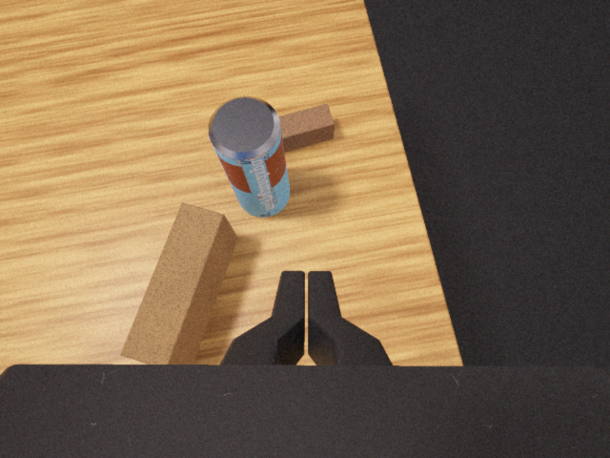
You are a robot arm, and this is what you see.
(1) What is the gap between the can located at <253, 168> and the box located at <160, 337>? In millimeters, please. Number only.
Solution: 26
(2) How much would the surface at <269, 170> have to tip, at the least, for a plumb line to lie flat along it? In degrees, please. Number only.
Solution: 0
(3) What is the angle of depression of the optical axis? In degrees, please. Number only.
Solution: 72
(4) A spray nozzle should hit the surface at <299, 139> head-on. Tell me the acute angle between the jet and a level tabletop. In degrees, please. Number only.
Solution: 0
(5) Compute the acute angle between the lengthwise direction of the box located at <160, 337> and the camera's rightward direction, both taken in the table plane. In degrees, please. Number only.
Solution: 73
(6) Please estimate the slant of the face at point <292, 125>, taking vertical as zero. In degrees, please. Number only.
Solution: 90
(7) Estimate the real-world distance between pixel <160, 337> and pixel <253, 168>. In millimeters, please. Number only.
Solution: 147
